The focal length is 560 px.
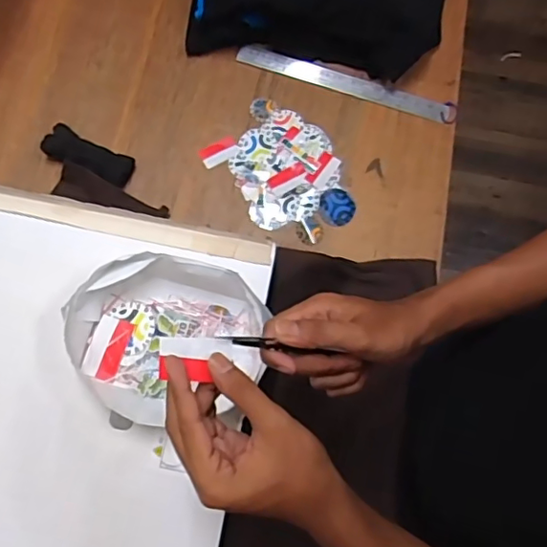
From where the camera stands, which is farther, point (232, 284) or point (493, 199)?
point (493, 199)

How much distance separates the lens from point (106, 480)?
0.561 metres

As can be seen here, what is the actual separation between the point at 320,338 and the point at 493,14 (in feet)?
5.721

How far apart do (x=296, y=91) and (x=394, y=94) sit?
0.147 meters

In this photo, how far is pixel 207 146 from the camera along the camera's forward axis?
2.711 ft

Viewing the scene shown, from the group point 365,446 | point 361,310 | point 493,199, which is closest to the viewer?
point 361,310

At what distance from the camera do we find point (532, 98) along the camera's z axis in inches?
67.88

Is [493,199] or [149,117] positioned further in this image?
[493,199]

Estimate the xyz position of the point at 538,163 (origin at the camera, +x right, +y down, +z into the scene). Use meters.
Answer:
(0.793, -0.330, 1.676)

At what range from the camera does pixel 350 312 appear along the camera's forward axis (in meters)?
0.429

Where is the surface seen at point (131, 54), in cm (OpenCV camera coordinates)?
(-21.7, -33.3, 85.4)

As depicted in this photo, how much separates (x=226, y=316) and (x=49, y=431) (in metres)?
0.212

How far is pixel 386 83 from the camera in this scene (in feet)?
2.761

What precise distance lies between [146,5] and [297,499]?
2.590 ft

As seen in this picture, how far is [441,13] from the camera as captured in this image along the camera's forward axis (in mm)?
873

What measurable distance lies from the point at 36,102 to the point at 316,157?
1.382ft

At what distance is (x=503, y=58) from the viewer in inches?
69.23

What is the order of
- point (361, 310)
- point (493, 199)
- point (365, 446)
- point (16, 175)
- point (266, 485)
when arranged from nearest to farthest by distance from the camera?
point (266, 485)
point (361, 310)
point (365, 446)
point (16, 175)
point (493, 199)

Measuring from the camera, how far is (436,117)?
843 mm

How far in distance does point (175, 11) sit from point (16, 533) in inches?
29.18

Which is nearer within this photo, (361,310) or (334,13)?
(361,310)

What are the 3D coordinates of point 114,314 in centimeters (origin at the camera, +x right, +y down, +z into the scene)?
(-16.6, 4.2, 58.6)

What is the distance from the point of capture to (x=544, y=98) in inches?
68.14
